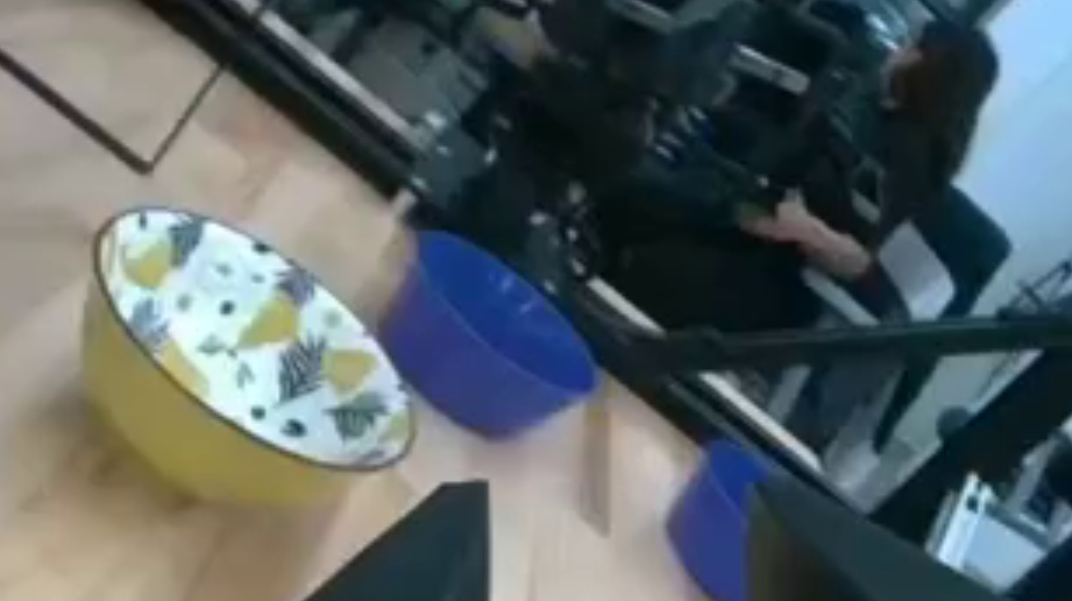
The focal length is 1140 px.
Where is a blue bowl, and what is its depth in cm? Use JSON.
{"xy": [452, 330], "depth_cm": 53.7}
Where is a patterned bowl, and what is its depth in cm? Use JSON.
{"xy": [242, 382], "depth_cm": 41.5}
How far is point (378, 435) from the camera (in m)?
0.394
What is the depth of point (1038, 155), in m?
3.972
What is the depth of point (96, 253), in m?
0.336
